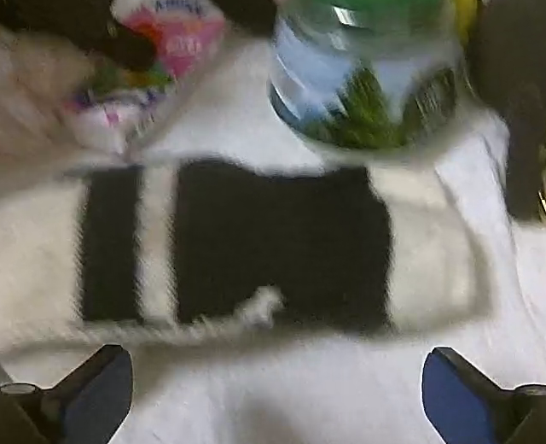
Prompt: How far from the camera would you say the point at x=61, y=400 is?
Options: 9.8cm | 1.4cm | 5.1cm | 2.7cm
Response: 9.8cm

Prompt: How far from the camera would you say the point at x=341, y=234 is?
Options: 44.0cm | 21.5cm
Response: 21.5cm

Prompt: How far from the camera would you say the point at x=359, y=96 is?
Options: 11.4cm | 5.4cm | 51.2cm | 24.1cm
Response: 24.1cm

